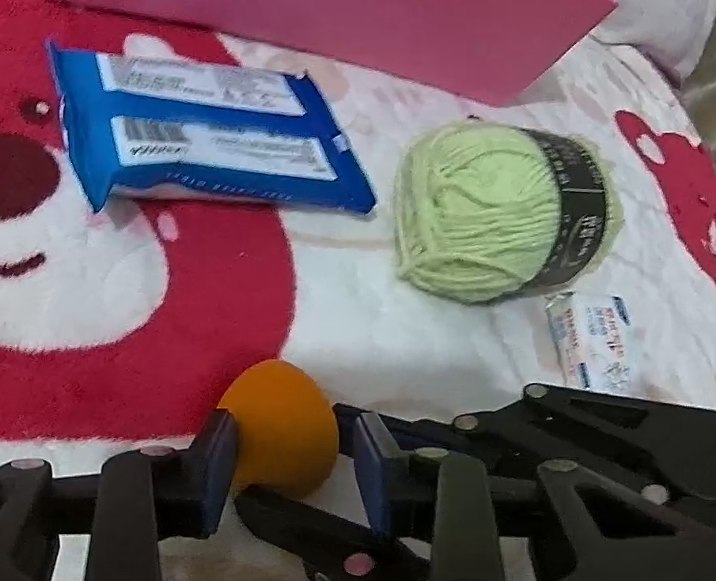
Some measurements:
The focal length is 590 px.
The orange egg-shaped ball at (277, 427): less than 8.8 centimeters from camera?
no
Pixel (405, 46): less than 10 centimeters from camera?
no
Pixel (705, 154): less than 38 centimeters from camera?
no
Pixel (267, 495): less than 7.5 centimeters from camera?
no
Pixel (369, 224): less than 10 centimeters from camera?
no
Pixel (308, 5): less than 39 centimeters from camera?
yes
